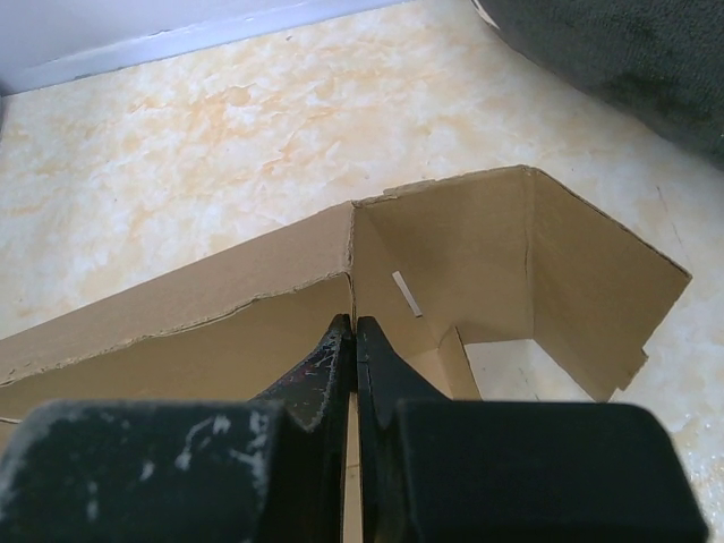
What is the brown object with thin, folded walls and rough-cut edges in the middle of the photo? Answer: It appears to be an open cardboard structure, such as a cut or partly unfolded box.
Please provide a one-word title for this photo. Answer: Cardboard
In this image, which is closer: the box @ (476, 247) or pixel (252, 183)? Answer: box @ (476, 247)
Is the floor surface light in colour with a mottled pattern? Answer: Yes, it is.
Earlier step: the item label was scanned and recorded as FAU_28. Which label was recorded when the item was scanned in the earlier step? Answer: The recorded label was FAU_28.
